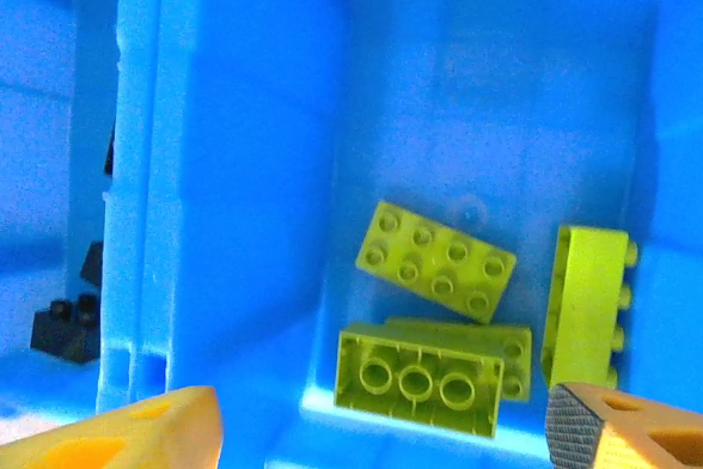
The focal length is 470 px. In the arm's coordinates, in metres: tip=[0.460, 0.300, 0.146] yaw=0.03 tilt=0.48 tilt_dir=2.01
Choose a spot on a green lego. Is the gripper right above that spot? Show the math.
Green lego: at (447, 267)
Where the gripper would land: (438, 306)
Error right in the picture: about 0.006 m
Error up in the picture: about 0.019 m
Picture right, in the arm's axes = (cos(yaw), sin(yaw)) = (cos(0.03), sin(0.03)) = (1.000, 0.030)
Picture up, in the arm's axes = (-sin(yaw), cos(yaw)) = (-0.030, 1.000)
Move = error right * picture right + error up * picture up = 0.006 * (1.000, 0.030) + 0.019 * (-0.030, 1.000) = (0.005, 0.019) m
Goal = tip + move = (0.460, 0.300) + (0.005, 0.019) = (0.465, 0.319) m
Length of the move = sqrt(0.005^2 + 0.019^2) = 0.01965 m
Lined up (within 0.02 m)? 0.01965 < 0.02, so yes
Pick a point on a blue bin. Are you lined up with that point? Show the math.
Blue bin: at (511, 91)
Where the gripper would land: (438, 306)
Error right in the picture: about 0.033 m
Error up in the picture: about 0.093 m
Picture right, in the arm's axes = (cos(yaw), sin(yaw)) = (cos(0.03), sin(0.03)) = (1.000, 0.030)
Picture up, in the arm's axes = (-sin(yaw), cos(yaw)) = (-0.030, 1.000)
Move = error right * picture right + error up * picture up = 0.033 * (1.000, 0.030) + 0.093 * (-0.030, 1.000) = (0.030, 0.094) m
Goal = tip + move = (0.460, 0.300) + (0.030, 0.094) = (0.490, 0.394) m
Length of the move = sqrt(0.030^2 + 0.094^2) = 0.099 m
Lined up (within 0.02 m)? 0.099 >= 0.02, so no
